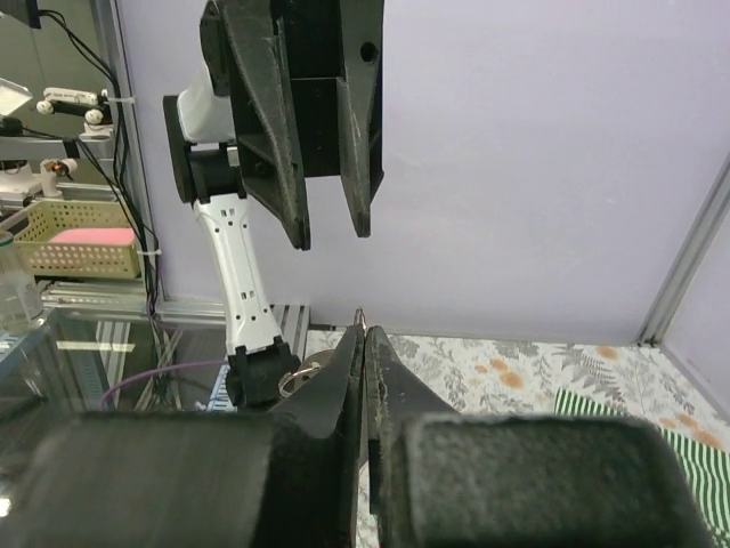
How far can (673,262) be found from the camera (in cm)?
86.8

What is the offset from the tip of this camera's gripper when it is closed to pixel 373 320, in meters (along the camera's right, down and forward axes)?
(0.010, 0.066, 0.772)

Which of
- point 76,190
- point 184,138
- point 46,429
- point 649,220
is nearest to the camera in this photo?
point 184,138

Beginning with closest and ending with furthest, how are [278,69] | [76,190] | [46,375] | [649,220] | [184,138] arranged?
[278,69] → [184,138] → [46,375] → [649,220] → [76,190]

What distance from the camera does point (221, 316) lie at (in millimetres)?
841

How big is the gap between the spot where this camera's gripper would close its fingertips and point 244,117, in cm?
12.6

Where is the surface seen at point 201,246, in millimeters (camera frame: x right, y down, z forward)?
(-307, -61, 817)

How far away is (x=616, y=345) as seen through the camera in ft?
3.097

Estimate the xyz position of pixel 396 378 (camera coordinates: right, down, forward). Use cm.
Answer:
(0.6, 2.2, 9.7)

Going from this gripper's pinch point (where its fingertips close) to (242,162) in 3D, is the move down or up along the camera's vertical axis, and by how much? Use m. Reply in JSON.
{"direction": "up", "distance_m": 0.077}

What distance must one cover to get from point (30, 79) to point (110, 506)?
273.7 centimetres

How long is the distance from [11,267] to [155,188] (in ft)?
0.825

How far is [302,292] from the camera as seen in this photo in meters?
0.884

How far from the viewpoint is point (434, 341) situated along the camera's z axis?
2.761ft

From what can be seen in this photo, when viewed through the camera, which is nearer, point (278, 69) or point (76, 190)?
point (278, 69)

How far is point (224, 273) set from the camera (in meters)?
0.526

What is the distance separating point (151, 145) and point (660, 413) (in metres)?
0.945

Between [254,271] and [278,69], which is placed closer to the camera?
[278,69]

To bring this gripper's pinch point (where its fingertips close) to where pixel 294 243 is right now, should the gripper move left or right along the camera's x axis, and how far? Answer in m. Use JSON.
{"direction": "left", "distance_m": 0.028}

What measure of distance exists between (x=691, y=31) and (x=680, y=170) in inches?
8.69

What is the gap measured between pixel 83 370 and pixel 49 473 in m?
0.799

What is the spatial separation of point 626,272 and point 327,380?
36.93 inches

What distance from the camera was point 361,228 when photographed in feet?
0.573

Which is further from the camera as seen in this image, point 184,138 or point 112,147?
point 112,147

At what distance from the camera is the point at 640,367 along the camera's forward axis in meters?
0.835

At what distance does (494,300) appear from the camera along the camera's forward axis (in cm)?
90.4

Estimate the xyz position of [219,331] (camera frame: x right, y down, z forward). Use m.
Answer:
(-0.278, 0.098, 0.831)
